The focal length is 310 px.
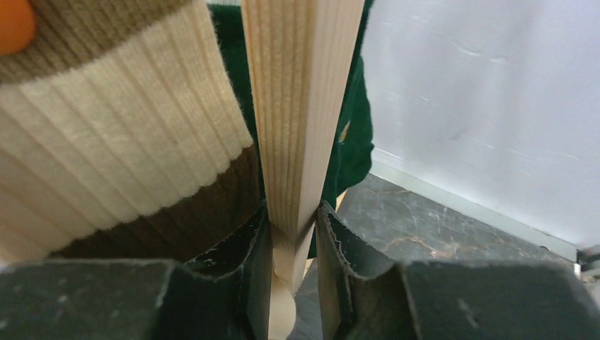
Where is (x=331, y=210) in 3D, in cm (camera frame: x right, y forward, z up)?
(1.4, 12.6, -1.6)

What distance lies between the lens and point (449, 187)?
379mm

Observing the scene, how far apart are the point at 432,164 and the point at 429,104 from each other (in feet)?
0.298

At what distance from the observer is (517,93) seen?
0.854 feet

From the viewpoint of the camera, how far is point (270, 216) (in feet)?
0.391

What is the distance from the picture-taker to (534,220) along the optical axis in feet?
1.181

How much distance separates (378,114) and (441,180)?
11.8 centimetres

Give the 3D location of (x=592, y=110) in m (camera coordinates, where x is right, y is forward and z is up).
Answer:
(0.236, 0.244, 0.049)

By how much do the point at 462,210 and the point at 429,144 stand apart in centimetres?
9.3

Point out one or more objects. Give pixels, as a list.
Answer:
- dark green sock (353, 134)

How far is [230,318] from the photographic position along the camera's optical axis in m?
0.060

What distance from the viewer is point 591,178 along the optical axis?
0.949 feet

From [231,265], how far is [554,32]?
0.273m

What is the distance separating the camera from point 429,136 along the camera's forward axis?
1.115 ft

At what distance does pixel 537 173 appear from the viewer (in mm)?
311

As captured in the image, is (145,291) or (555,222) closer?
(145,291)

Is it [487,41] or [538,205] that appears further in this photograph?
[538,205]

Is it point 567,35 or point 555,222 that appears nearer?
point 567,35
